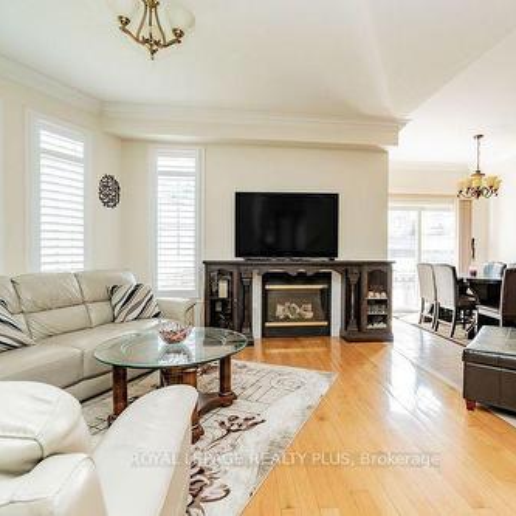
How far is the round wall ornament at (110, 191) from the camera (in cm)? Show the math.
Edge pixels: (110, 174), (108, 208)
True span ≈ 40.2 cm
Span in pixels = √((110 − 108)² + (208 − 174)²) = 34 px
Focal length ≈ 370 px
Depth = focal length × true span ÷ span in pixels = 370 × 40.2 ÷ 34 = 437.5 cm
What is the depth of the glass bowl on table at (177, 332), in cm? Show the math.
Edge pixels: (157, 330), (191, 330)
True span ≈ 23.0 cm
Span in pixels = 191 − 157 = 34 px
Depth = focal length × true span ÷ span in pixels = 370 × 23.0 ÷ 34 = 250.3 cm
